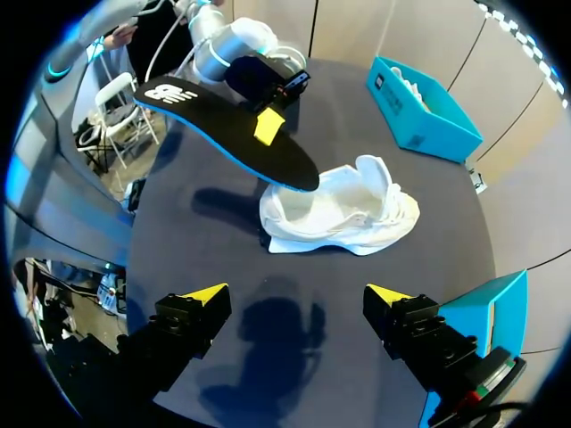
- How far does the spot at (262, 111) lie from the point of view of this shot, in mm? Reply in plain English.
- The estimated depth of the spot at (262, 111) from the camera is 192 millimeters.
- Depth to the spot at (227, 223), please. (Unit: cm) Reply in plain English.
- The z-distance from the camera to the spot at (227, 223) is 31.8 centimeters.
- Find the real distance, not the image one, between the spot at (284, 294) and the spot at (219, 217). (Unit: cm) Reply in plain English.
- The distance of the spot at (284, 294) from the spot at (219, 217) is about 17.7 centimeters.
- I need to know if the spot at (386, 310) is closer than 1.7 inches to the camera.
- no
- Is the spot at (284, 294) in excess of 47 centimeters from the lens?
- no
